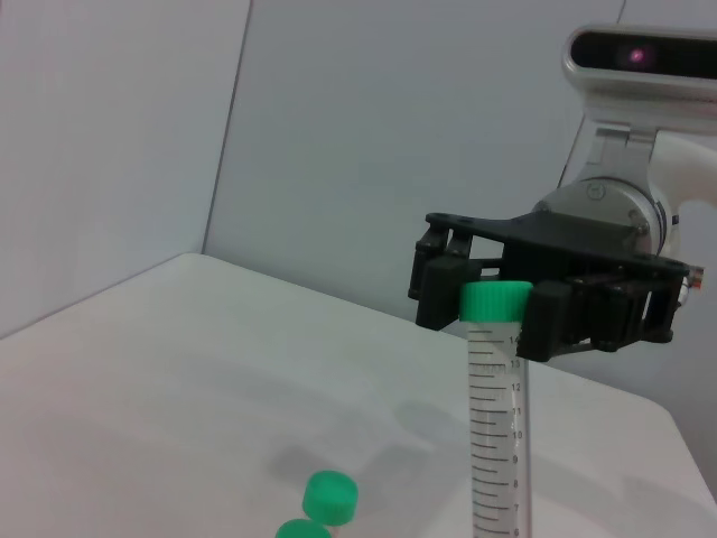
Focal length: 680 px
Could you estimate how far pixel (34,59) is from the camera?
452 millimeters

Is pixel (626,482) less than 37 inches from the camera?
yes

